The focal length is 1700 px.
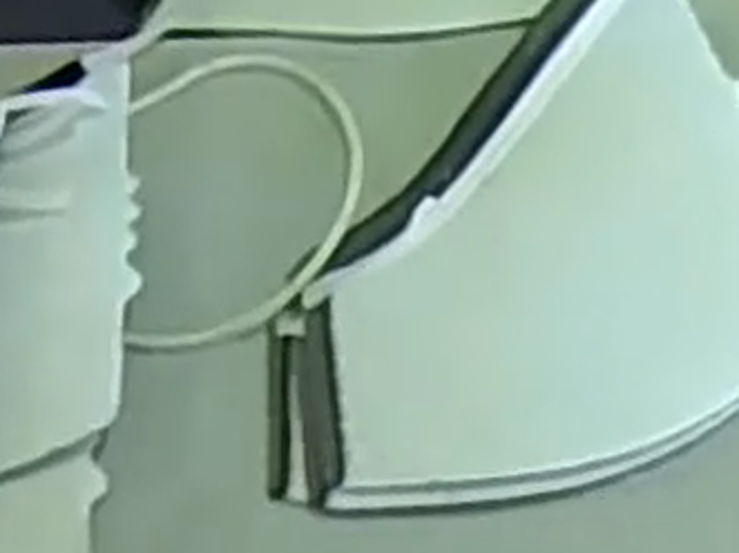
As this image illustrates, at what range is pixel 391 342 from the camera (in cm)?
25.1

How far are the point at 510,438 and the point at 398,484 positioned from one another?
17 millimetres

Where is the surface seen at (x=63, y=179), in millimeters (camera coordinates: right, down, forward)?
(-48, -15, 266)

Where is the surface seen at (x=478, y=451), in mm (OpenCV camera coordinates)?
(16, 25, 244)

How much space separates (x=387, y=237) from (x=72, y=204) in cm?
4.9

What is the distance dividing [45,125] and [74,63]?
0.018 m

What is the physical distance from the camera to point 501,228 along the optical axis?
0.258 metres

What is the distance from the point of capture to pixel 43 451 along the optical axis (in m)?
0.246

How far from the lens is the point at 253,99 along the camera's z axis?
28.0 centimetres

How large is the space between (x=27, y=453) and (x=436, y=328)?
0.203 ft

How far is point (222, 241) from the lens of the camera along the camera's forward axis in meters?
0.266

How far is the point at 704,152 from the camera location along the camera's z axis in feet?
0.859

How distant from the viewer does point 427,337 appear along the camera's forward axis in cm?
25.1

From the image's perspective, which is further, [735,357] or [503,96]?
[503,96]

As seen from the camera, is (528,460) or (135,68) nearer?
(528,460)

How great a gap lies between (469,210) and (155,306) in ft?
0.164

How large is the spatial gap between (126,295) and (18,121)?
0.035 metres

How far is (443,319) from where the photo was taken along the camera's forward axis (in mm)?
252

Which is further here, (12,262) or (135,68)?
(135,68)

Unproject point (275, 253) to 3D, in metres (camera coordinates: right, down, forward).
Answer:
(-0.015, -0.004, 0.265)

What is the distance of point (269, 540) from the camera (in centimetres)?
24.5
